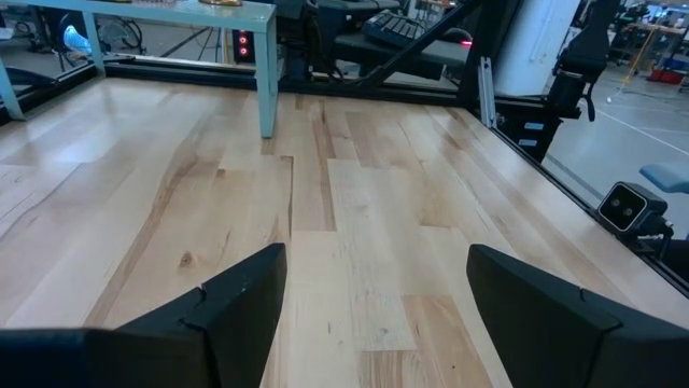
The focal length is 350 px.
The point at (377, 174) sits 40 cm from the camera.
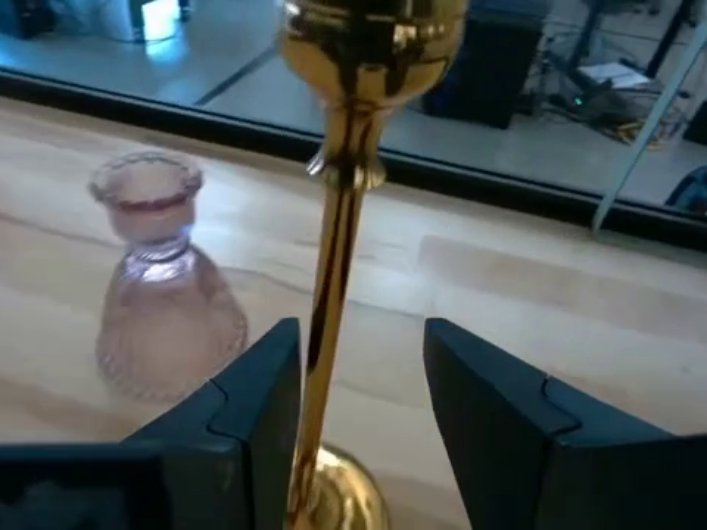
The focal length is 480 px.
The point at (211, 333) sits 22 cm from the camera.
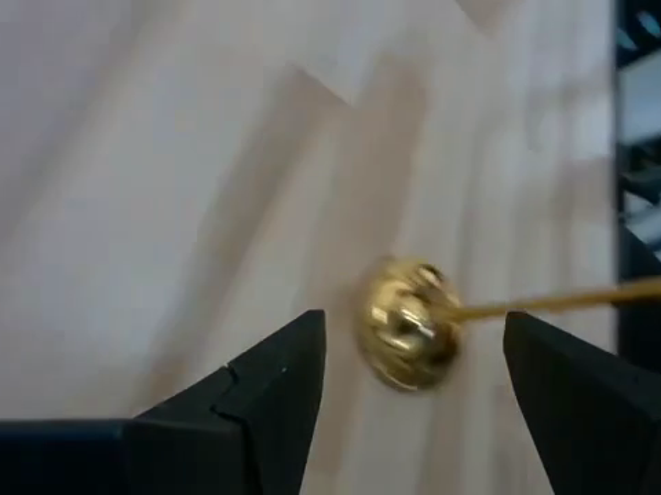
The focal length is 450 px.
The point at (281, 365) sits 8 cm from the camera.
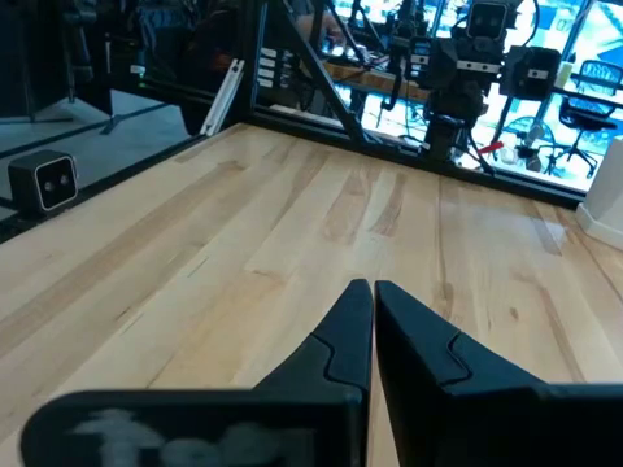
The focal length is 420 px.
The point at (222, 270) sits 39 cm from the camera.
